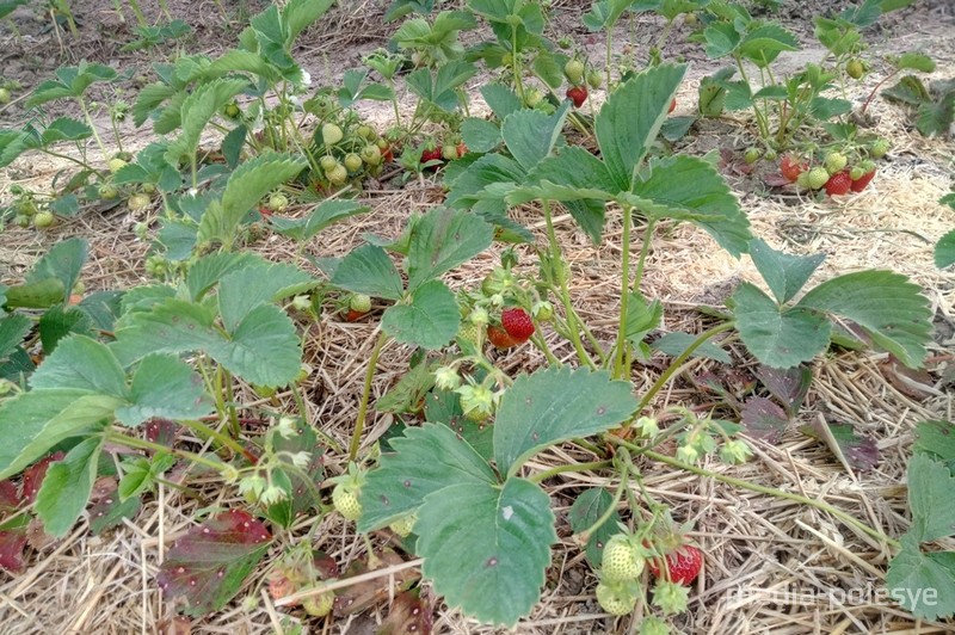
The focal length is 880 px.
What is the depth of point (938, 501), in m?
0.461
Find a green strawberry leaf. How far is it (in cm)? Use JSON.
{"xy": [198, 332], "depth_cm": 44.8}
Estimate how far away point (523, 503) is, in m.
0.403
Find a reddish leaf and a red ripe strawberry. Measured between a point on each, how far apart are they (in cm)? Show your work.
Reddish leaf: pixel (213, 561), depth ≈ 48.7 cm
Red ripe strawberry: pixel (679, 565), depth ≈ 44.4 cm
Difference in the image plane ≈ 24.8 cm
Depth difference = 48.7 - 44.4 = 4.3 cm
Distance = √(difference in the image plane² + depth difference²) = √(24.8² + 4.3²) = 25.2 cm
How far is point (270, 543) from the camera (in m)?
0.501
